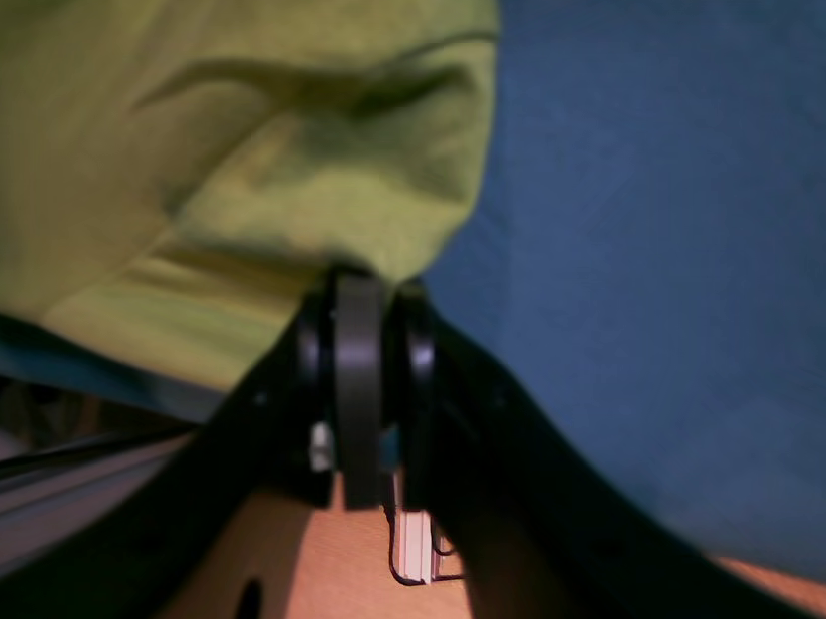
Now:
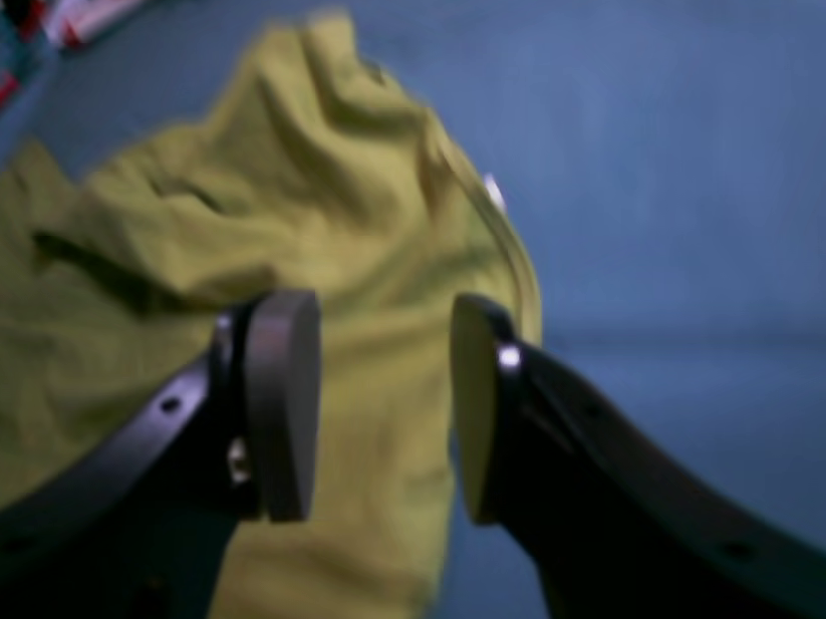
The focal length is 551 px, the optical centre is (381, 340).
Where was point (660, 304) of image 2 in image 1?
out of view
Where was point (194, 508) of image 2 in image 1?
on the gripper
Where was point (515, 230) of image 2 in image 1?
out of view
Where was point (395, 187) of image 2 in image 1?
out of view
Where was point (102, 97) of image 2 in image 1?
out of view
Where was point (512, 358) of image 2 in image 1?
on the gripper
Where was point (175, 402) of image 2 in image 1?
on the gripper
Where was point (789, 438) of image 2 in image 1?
out of view
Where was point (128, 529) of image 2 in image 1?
on the gripper
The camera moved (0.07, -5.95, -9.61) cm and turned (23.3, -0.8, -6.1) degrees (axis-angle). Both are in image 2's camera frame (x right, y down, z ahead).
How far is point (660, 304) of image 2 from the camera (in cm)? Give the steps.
Same point in image 1: out of view, so can't triangulate
Depth by eye ≈ 22.4 cm
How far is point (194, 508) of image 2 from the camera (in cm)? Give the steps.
Same point in image 1: it moves with the camera, so can't triangulate
Depth by eye ≈ 7.8 cm
